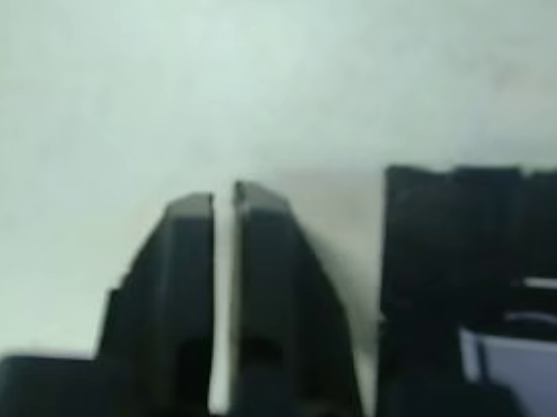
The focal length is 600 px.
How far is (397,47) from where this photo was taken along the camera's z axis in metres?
0.121

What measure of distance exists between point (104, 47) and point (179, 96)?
0.022 metres

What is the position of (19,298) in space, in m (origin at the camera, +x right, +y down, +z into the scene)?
(-0.062, 0.021, 0.137)

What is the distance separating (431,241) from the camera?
9.3 cm

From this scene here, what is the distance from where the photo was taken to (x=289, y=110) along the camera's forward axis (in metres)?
0.125

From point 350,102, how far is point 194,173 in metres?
0.035

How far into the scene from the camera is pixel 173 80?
13.1 centimetres

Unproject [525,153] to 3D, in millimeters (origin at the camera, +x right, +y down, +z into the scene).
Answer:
(44, -10, 115)

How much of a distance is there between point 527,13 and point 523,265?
0.052m

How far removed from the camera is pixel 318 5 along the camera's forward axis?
0.125 m

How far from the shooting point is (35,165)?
0.137 metres

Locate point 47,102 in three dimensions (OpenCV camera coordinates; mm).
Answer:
(-54, -25, 137)

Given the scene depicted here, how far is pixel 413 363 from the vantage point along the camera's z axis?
0.093m

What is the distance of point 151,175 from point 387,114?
51 mm

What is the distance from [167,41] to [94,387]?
0.314 ft

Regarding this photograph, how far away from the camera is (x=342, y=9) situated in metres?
0.124

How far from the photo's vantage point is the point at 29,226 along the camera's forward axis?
0.137 m
